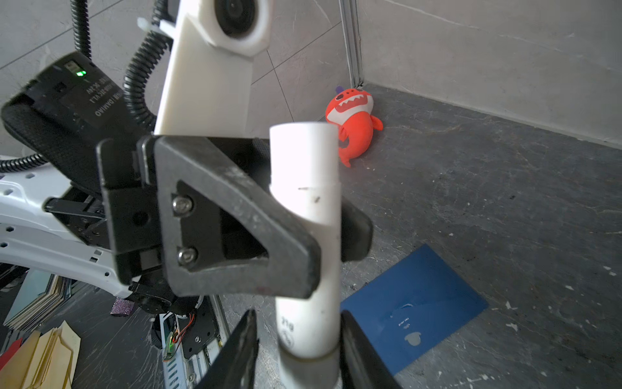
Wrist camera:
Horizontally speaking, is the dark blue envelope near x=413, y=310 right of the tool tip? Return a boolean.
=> true
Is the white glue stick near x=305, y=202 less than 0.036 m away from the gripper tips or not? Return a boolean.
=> false
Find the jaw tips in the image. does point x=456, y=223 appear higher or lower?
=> Point x=456, y=223 is higher in the image.
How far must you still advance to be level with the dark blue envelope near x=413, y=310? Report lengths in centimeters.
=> The dark blue envelope near x=413, y=310: 15.6 cm.
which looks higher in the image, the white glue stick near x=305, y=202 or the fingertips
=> The white glue stick near x=305, y=202 is higher in the image.
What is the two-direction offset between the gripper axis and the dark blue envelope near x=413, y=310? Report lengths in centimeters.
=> Go 17.9 cm to the right and 20.6 cm down.
